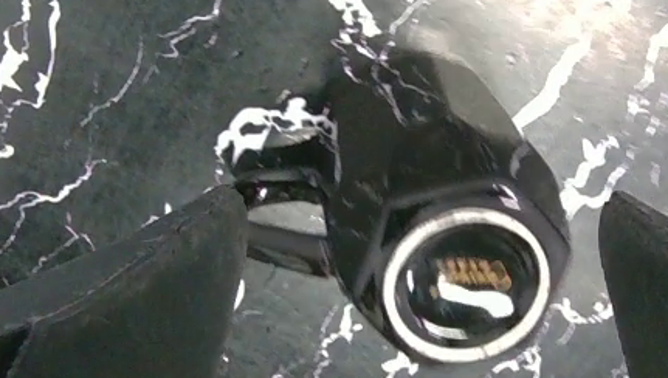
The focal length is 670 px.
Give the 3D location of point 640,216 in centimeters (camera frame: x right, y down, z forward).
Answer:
(5.7, 0.5, 11.8)

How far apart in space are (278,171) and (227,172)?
0.074ft

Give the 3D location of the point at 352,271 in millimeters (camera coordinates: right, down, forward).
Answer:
(6, 23, 192)

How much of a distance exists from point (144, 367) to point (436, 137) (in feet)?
0.387

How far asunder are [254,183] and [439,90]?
97 mm

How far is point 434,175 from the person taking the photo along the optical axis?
18.6cm

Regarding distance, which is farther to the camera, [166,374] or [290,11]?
[290,11]

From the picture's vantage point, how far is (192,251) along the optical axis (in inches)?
4.85

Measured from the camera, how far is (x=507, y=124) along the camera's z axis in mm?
215

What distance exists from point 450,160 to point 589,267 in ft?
0.524

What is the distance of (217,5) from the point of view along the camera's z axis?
0.863 feet

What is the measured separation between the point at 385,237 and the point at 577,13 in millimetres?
148

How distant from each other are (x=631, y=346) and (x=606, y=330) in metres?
0.224

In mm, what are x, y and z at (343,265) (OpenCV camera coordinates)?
(3, 22, 199)

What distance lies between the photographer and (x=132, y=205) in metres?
0.296

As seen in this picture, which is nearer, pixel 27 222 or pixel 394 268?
pixel 394 268

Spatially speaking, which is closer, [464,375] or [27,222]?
[27,222]

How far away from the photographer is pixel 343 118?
0.248 meters

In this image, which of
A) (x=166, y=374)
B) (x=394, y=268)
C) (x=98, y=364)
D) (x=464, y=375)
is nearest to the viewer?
(x=98, y=364)

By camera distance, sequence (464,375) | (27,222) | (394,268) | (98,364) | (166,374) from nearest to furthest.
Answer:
(98,364) < (166,374) < (394,268) < (27,222) < (464,375)

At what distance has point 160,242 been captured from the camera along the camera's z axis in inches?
4.51

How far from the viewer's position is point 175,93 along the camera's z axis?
277mm

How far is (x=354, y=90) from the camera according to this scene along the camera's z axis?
26.4 cm
